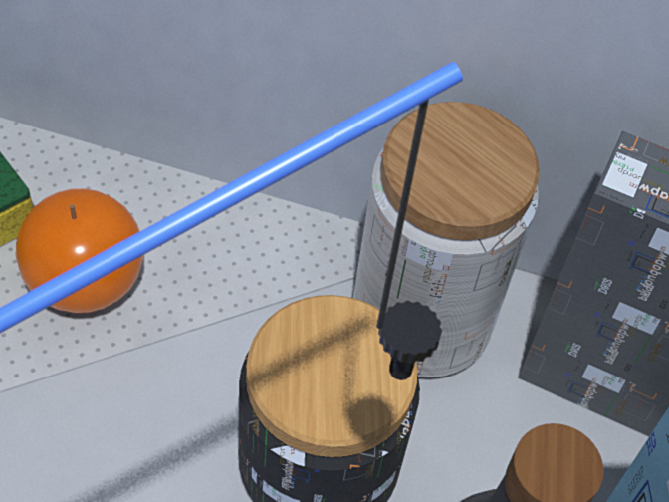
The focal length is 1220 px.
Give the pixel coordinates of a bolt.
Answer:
(409, 336)

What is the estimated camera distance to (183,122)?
70.5cm

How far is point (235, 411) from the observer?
0.659m

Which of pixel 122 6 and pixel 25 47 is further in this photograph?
pixel 25 47

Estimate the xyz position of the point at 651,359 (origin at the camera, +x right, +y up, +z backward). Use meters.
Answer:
(0.160, -0.054, -0.611)

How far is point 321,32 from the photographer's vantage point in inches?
24.07

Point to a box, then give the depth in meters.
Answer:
(662, 285), 0.563 meters

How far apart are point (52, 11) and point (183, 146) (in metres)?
0.112

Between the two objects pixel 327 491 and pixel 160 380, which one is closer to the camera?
pixel 327 491

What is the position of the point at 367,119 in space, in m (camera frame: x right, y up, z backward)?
(0.008, 0.030, -0.278)

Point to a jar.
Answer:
(451,223)

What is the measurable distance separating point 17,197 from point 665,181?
353 millimetres

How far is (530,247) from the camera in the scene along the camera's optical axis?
2.301 feet

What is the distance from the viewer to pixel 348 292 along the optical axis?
70.6 cm

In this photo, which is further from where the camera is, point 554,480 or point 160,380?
point 160,380

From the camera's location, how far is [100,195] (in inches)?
25.98

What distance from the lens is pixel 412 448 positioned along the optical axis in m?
0.654

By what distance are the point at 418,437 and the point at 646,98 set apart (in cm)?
21.7

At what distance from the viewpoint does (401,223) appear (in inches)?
12.85

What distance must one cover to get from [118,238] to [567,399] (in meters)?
0.261
